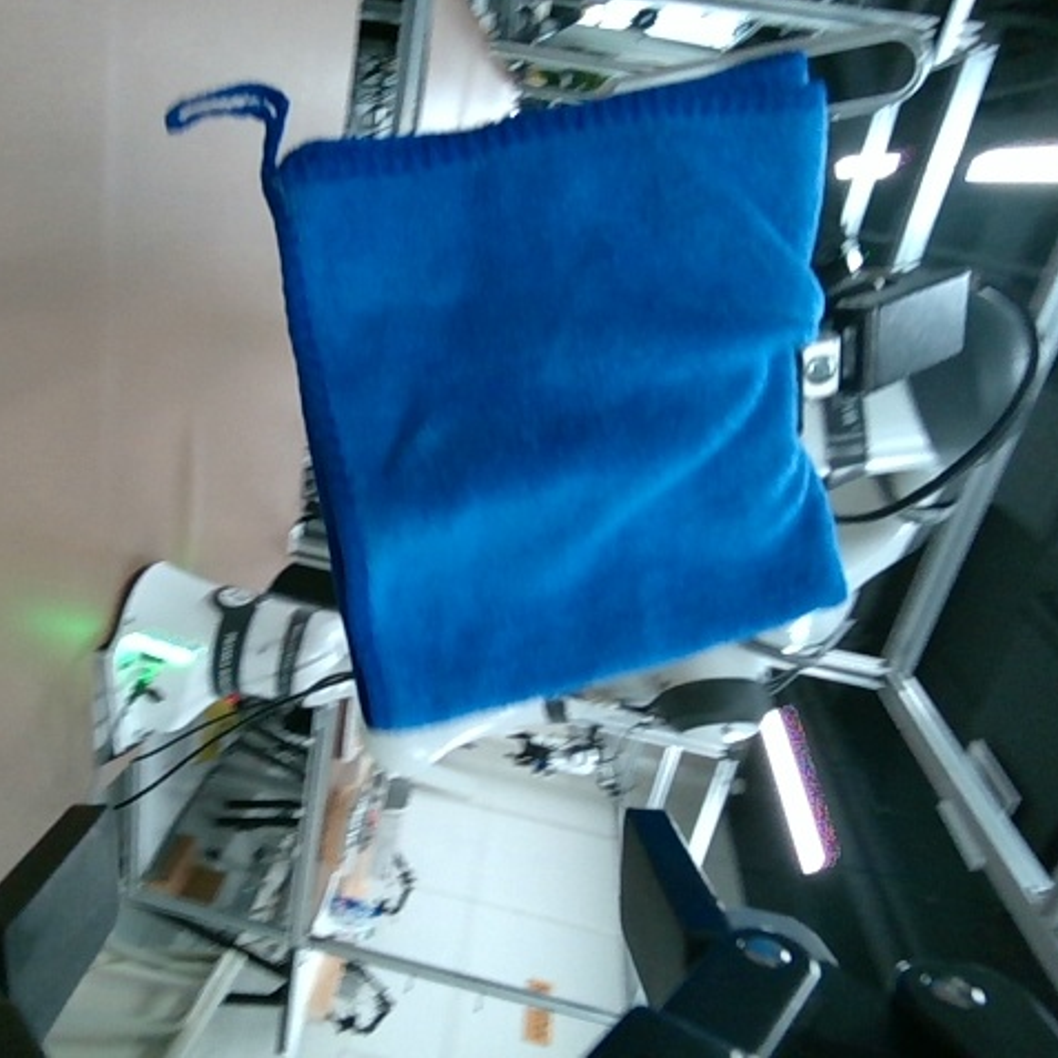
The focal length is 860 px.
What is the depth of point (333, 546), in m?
0.214
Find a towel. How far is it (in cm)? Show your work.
Position in the image: (553, 309)
Edges: (497, 125), (527, 696)
Size in the image = √((527 - 497)² + (696 - 125)²) = 572 px
Physical size ≈ 14.4 cm
Distance from the camera = focal length · physical size / size in the image = 860 · 14.4 / 572 = 21.7 cm
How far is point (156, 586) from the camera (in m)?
1.051
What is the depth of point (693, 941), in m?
0.113
